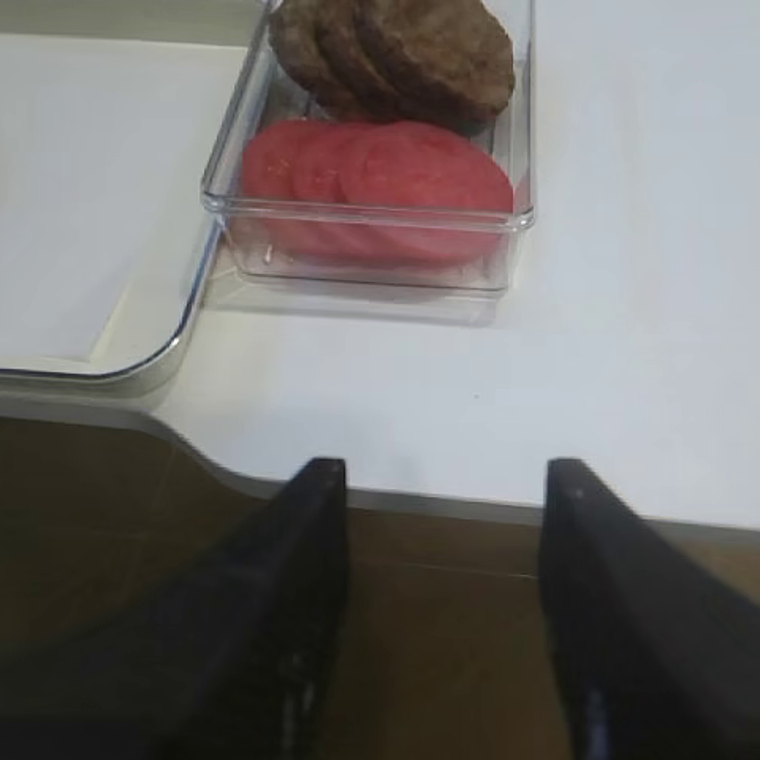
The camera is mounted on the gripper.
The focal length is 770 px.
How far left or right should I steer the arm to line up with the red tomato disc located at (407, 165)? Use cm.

Approximately 1.6 cm left.

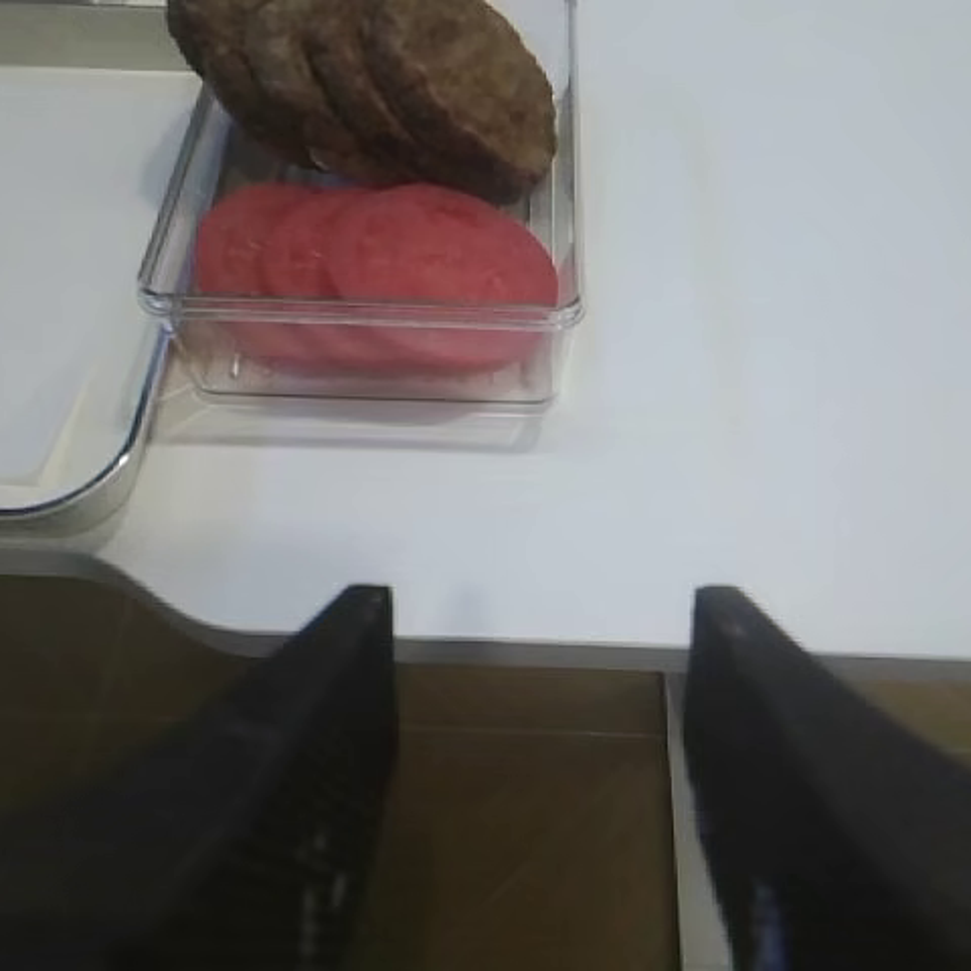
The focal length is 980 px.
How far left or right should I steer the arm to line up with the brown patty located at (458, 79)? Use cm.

Approximately 3.0 cm left.

